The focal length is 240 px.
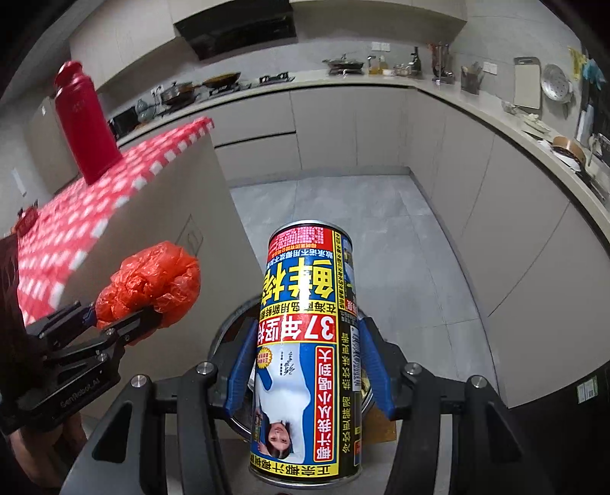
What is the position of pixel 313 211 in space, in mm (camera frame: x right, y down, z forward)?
(45, -341, 1540)

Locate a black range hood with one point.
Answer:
(236,30)

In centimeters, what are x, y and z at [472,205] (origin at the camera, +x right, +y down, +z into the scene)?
(77.6, -26.7, 87.5)

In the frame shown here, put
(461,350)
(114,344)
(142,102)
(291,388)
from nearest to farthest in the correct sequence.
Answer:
(291,388)
(114,344)
(461,350)
(142,102)

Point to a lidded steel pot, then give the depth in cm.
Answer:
[176,93], 133.7 cm

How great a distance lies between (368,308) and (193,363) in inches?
31.74

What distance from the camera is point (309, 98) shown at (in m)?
1.287

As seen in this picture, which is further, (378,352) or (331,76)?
(331,76)

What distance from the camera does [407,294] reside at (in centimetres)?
105.7

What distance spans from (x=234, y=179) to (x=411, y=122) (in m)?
1.477

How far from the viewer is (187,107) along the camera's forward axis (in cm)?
139.7

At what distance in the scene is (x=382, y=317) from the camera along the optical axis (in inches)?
39.43

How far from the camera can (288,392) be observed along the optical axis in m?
0.078

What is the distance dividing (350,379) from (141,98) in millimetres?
2810

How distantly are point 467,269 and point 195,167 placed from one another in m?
1.227

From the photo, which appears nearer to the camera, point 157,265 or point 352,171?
point 157,265

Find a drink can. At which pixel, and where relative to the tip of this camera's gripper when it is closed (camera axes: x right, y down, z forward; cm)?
[305,354], offset (-0.2, -0.2, -4.6)

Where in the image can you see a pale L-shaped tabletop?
(450, 89)

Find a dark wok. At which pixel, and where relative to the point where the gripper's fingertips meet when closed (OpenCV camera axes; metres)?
(222, 79), offset (-0.652, -1.441, 1.171)

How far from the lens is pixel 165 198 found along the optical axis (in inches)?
14.79

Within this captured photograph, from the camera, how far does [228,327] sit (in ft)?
1.090

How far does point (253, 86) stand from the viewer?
131.7 centimetres
